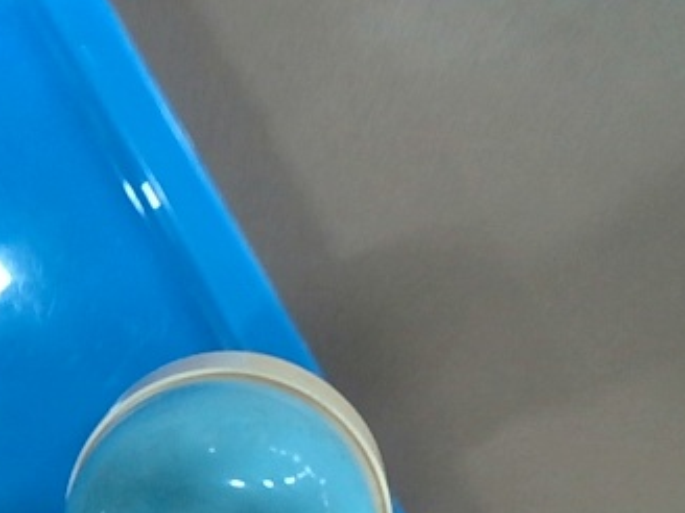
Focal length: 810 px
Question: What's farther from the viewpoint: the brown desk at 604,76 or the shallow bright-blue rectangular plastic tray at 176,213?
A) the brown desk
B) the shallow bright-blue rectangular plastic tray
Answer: A

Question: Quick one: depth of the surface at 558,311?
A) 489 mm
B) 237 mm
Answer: B

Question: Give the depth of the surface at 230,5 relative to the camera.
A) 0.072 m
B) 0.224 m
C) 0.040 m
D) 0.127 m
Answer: B

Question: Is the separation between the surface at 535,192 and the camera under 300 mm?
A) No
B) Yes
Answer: B

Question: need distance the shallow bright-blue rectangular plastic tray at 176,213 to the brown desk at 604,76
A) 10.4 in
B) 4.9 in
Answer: B

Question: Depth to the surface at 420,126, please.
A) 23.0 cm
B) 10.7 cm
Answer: A

